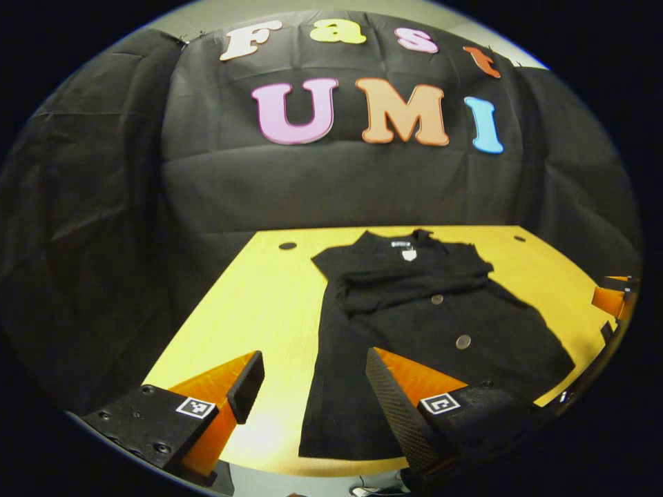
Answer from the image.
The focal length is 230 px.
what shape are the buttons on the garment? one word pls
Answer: Round
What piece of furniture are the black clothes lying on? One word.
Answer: Table
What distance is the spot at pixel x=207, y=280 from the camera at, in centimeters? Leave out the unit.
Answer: 89.5
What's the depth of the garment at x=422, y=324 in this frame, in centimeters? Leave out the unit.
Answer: 28.8
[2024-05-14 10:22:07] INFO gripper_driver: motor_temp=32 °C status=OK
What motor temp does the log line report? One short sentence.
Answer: The log reports a motor temp of 32 °C.
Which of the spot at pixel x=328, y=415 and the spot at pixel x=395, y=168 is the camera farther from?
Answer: spot at pixel x=395, y=168
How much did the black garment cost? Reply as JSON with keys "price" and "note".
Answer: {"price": null, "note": "can't tell the price from the photo"}
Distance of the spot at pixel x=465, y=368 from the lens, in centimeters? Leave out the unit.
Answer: 19.9
